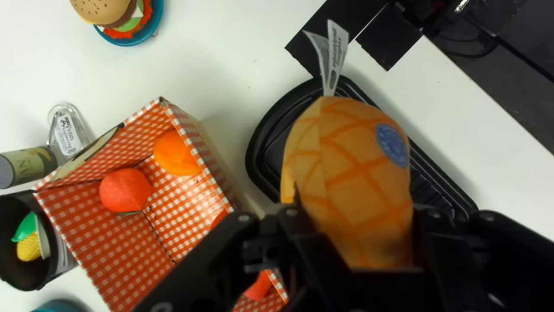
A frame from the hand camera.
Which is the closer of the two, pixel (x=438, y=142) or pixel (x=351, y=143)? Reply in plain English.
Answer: It looks like pixel (x=351, y=143) is nearer.
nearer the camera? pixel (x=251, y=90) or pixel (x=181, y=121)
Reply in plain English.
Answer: The closer one is pixel (x=181, y=121).
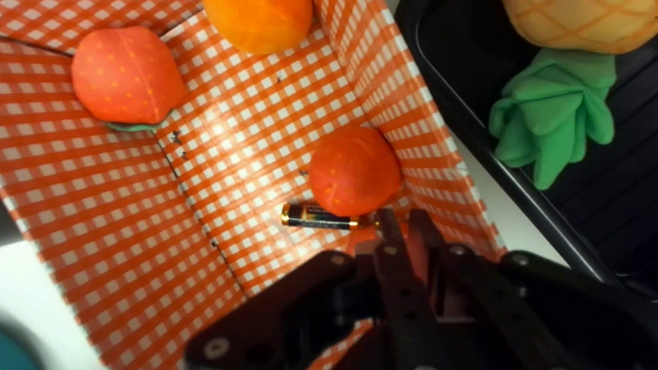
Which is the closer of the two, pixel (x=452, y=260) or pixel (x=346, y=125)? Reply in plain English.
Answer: It looks like pixel (x=452, y=260) is nearer.
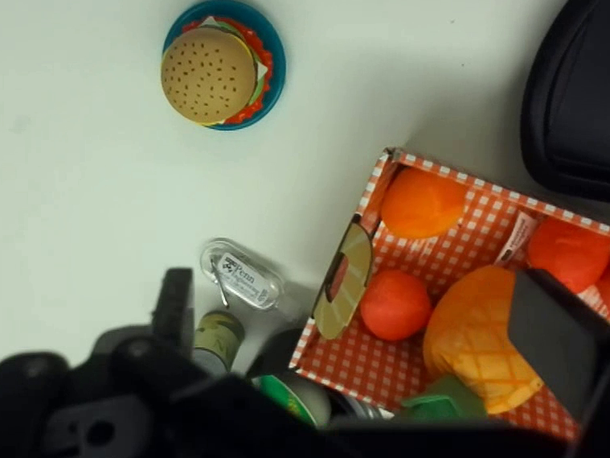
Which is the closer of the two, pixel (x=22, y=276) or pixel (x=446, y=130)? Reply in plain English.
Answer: It looks like pixel (x=446, y=130) is nearer.
